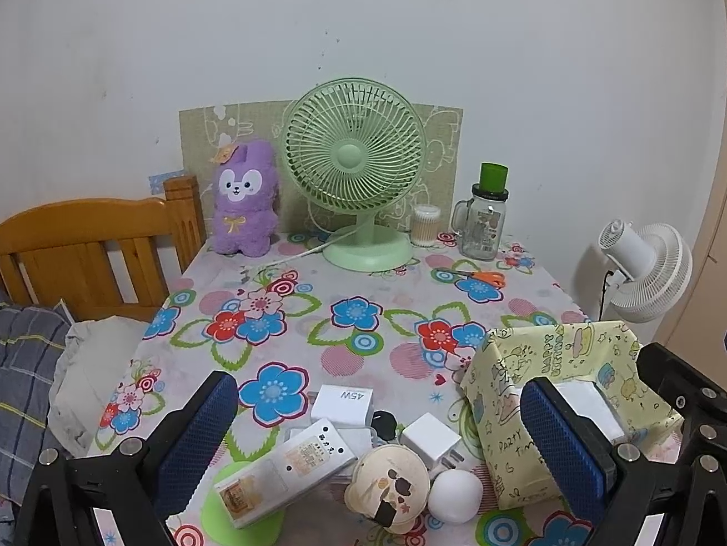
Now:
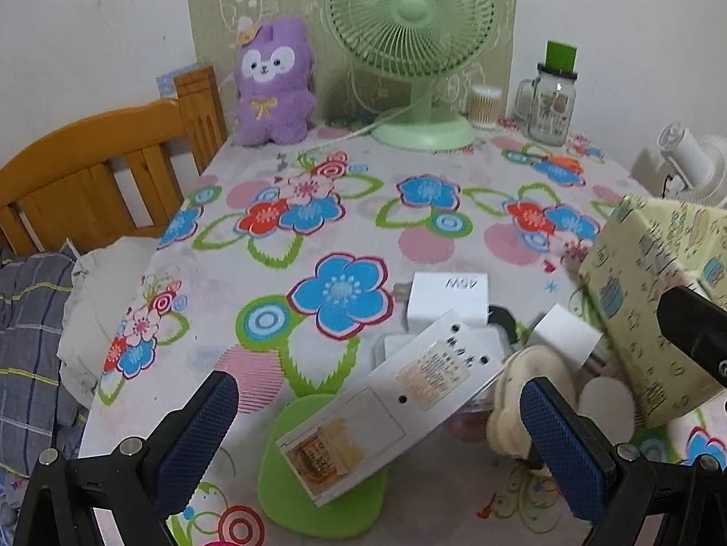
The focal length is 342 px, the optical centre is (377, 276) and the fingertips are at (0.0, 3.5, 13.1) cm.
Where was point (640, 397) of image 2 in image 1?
[493, 486]
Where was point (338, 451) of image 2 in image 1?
[249, 495]
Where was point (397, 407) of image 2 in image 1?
[284, 473]
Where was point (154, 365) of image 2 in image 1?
[138, 427]
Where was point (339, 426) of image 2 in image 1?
[250, 480]
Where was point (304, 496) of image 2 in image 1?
[227, 521]
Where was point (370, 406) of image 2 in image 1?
[269, 470]
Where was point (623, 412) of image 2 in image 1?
[469, 496]
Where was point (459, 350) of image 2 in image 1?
[325, 442]
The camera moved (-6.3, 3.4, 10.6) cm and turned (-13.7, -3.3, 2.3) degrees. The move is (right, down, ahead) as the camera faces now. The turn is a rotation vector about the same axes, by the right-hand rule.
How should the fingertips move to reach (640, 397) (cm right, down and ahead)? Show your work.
Match in image 1: (493, 486)
Lens distortion: too large to triangulate
Estimated depth ≈ 18.4 cm
Right of the camera ≈ 19.3 cm
Down from the camera ≈ 8.9 cm
From the fingertips = (right, down, depth) − fingertips = (19.3, 8.9, 18.4) − (0.0, 3.5, 13.1) = (19.3, 5.4, 5.3) cm
If I closed now, would that point be between the fingertips? no
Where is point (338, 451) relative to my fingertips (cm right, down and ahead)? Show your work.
Match in image 1: (249, 495)
Lens distortion: too large to triangulate
Estimated depth ≈ 15.2 cm
Right of the camera ≈ -1.9 cm
Down from the camera ≈ 8.6 cm
From the fingertips = (right, down, depth) − fingertips = (-1.9, 8.6, 15.2) − (0.0, 3.5, 13.1) = (-1.9, 5.1, 2.1) cm
If I closed now, would that point be between the fingertips? no
